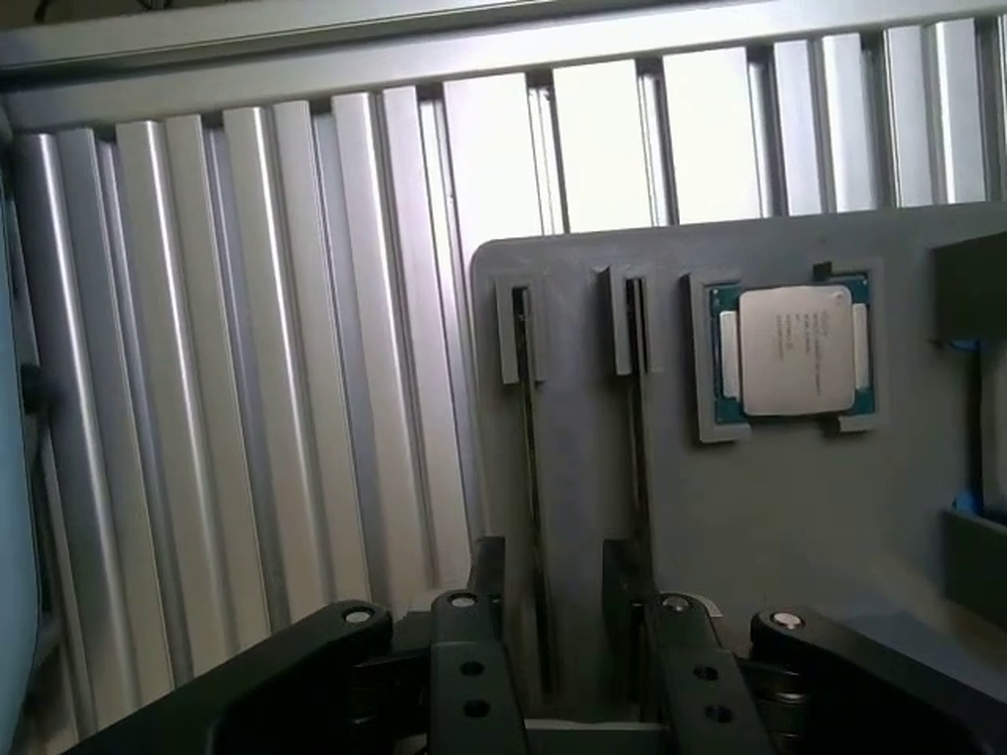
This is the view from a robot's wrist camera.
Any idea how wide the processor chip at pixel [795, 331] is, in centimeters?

3.8 centimeters

